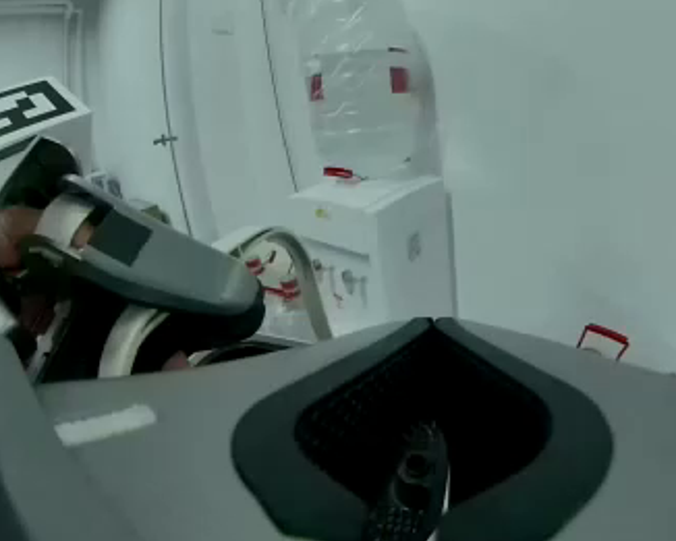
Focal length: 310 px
Input: I need to know which of the spot at 336,7 and the spot at 477,166 is farther from the camera.
Options: the spot at 477,166 | the spot at 336,7
Output: the spot at 477,166
Input: what is the distance from camera to the spot at 173,179 minus the distance to the spot at 245,301
Options: 2216 mm | 1097 mm
Output: 1097 mm
Input: Depth reading at the spot at 538,117?
Options: 522 mm | 1061 mm
Output: 522 mm
Input: If you measured from the camera, would the spot at 440,307 or the spot at 355,83 be closer?
Options: the spot at 440,307 | the spot at 355,83
Output: the spot at 355,83
